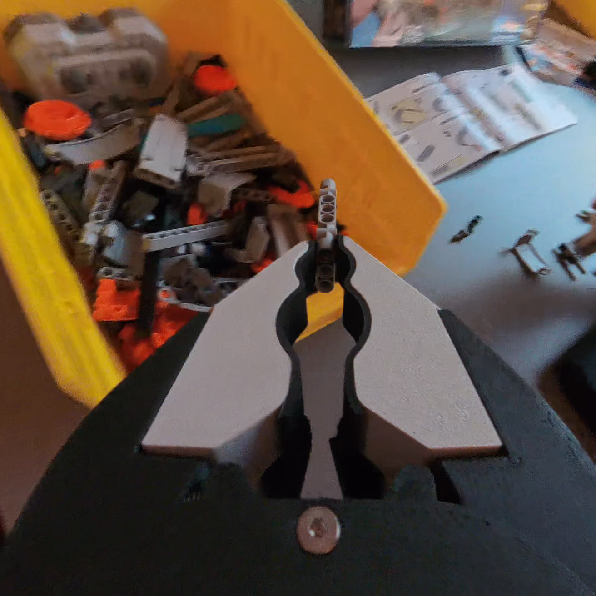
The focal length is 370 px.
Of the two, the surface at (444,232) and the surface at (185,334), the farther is the surface at (444,232).
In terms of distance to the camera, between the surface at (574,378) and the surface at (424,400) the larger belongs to the surface at (574,378).
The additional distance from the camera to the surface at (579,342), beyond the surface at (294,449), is 81 millimetres.
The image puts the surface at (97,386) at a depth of 170 millimetres.
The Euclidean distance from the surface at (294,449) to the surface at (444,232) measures 240 millimetres.
